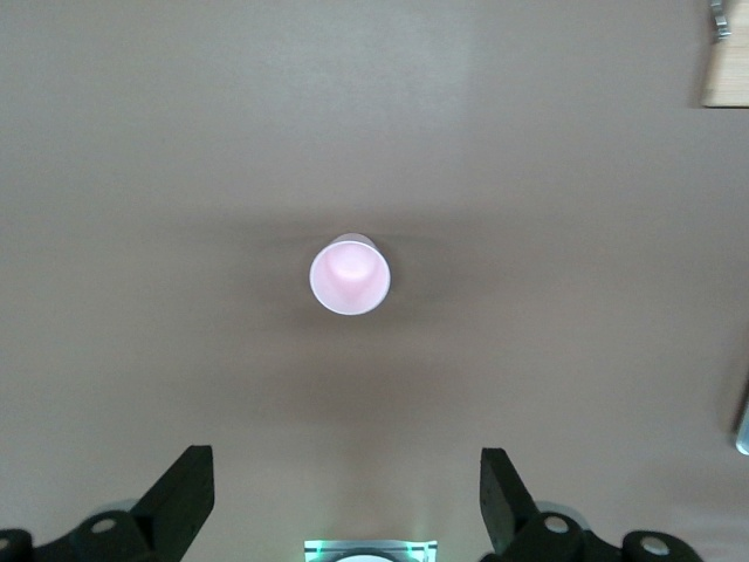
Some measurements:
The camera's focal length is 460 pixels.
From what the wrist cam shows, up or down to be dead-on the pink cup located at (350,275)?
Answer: Up.
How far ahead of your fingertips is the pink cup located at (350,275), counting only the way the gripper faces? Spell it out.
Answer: Fourteen inches.
